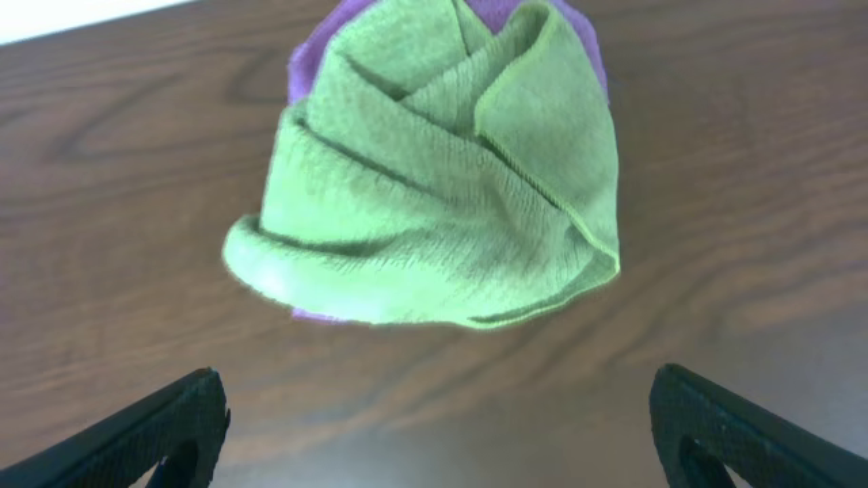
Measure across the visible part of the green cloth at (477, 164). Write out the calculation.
True size ≈ 18.2 cm
Opposite edges: (271, 164), (616, 164)
Size in pixels = 616 − 271 = 345 px
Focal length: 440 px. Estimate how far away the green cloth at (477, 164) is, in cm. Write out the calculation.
Depth = focal length × true size / size in pixels = 440 × 18.2 / 345 = 23.2 cm
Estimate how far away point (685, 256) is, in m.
0.289
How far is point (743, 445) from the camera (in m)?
0.064
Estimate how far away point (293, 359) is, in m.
0.282
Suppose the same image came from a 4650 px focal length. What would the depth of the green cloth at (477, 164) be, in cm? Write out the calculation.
Depth = focal length × true size / size in pixels = 4650 × 18.2 / 345 = 245.3 cm
